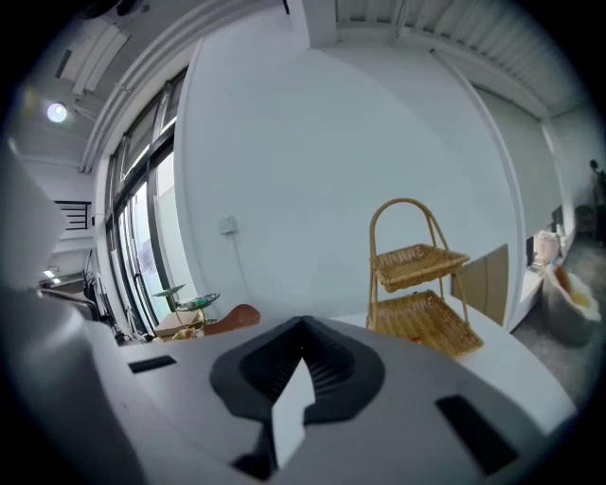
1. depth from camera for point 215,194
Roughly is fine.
Depth: 69 cm.
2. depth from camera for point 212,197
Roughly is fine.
Depth: 69 cm.
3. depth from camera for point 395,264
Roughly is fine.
Depth: 29 cm.
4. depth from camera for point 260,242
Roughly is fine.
Depth: 67 cm.
